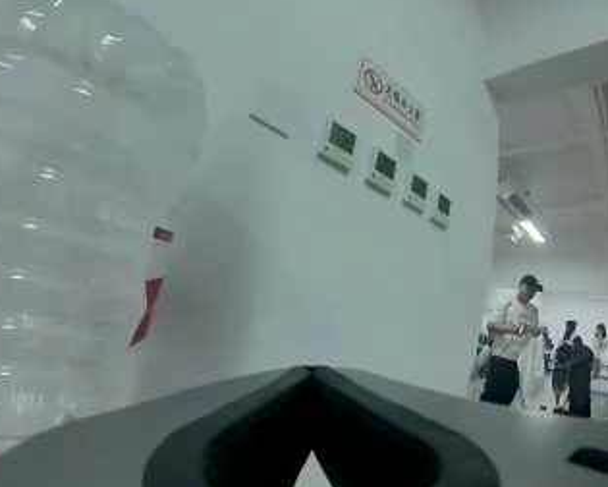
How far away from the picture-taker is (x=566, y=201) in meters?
3.80

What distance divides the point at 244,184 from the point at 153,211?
27.4 centimetres

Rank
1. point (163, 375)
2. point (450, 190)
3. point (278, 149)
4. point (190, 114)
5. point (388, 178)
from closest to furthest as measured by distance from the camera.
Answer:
point (190, 114), point (163, 375), point (278, 149), point (388, 178), point (450, 190)

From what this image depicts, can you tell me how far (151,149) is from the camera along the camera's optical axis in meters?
0.19

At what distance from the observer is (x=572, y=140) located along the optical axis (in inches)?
102.64

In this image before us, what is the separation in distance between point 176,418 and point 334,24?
76.9 cm

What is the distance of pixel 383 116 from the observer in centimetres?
65.5

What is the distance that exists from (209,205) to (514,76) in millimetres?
1321

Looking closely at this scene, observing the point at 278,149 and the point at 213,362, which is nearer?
the point at 213,362

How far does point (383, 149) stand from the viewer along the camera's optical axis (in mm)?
651

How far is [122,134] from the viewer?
17.0 centimetres

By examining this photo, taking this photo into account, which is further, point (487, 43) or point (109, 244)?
point (487, 43)

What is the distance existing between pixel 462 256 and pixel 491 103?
76.2 cm

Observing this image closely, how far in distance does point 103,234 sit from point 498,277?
5823mm

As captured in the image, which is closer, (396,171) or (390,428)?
(390,428)

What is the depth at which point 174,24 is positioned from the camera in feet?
1.28

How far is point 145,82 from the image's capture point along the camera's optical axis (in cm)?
17.5

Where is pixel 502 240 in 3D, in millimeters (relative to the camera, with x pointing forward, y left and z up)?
(4774, -3687, 24)

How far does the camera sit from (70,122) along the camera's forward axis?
0.14 m

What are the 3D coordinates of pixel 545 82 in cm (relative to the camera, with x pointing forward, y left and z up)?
(90.3, -101.3, 66.8)

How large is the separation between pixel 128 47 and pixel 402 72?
2.492 feet

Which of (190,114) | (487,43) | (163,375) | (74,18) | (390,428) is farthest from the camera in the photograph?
(487,43)

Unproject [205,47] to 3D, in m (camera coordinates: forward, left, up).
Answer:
(0.424, 0.170, 0.334)
